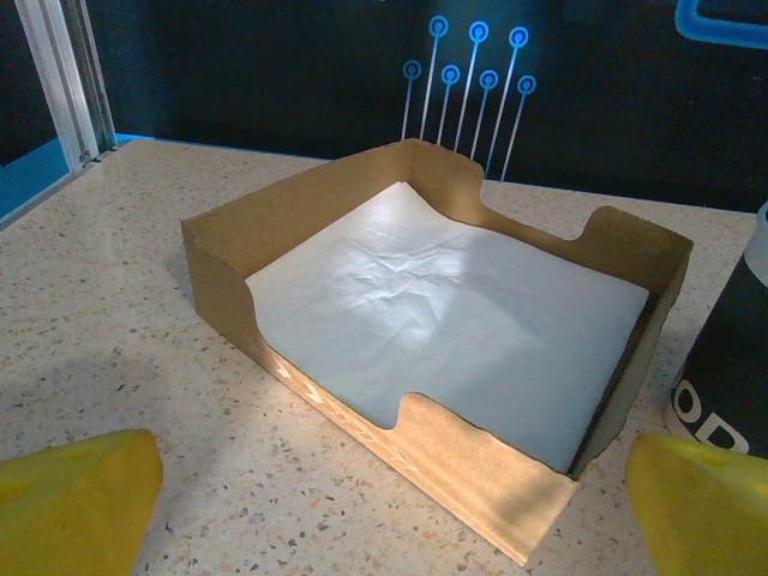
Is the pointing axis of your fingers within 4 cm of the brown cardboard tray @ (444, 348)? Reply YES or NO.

NO

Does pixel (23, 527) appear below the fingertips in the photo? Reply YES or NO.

YES

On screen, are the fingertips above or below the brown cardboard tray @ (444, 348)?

Below

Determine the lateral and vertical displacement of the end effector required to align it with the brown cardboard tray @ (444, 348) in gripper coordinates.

Right by 2.8 cm, down by 6.7 cm

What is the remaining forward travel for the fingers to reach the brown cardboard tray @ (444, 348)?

Approx. 13.6 cm

